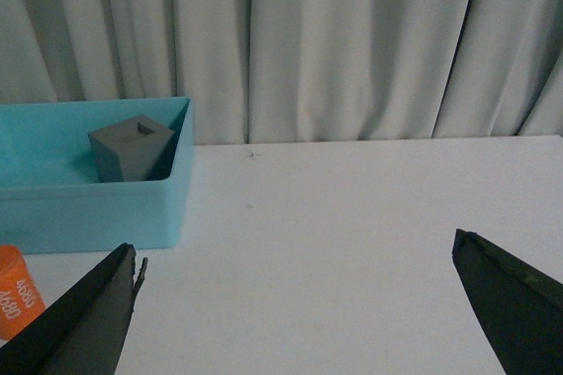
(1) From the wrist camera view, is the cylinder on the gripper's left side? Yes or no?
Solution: yes
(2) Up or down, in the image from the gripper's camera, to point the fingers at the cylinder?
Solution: down
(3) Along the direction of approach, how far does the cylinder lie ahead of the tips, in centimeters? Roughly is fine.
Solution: 17
